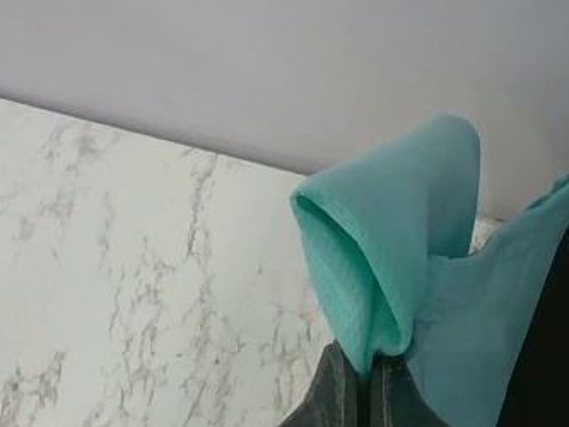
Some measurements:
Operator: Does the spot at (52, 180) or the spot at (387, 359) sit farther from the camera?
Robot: the spot at (52, 180)
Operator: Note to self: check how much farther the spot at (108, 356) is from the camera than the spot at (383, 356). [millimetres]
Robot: about 459 mm
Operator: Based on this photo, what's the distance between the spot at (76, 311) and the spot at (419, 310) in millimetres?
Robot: about 541 mm
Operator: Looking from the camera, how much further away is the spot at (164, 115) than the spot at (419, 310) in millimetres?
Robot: about 500 mm
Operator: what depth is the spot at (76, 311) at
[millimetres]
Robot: about 630 mm
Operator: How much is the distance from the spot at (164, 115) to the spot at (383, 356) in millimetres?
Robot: about 536 mm
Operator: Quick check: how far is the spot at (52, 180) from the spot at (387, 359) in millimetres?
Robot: about 654 mm
